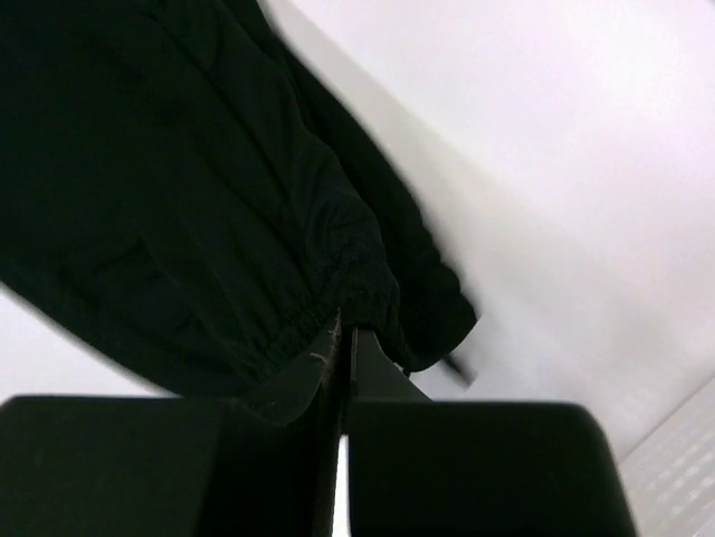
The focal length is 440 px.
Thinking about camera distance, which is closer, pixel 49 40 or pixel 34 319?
pixel 49 40

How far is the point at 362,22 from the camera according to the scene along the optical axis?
0.264 metres

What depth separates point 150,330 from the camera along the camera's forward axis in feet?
0.928

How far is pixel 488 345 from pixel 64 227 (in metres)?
0.286

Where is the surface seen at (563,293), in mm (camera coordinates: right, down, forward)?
(127, 18, 284)

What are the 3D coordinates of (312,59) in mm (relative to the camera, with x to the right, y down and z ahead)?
(-34, -125, 266)

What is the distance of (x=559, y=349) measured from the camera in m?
0.288

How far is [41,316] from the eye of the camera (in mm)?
285

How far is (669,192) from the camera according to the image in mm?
276

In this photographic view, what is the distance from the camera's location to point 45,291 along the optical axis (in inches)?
11.10

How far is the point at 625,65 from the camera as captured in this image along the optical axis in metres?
0.267

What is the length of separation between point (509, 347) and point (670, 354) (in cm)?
10.8

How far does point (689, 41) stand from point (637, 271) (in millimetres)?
143

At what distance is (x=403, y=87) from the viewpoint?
0.880ft

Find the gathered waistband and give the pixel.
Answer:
(336, 239)

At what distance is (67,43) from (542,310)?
0.334 m
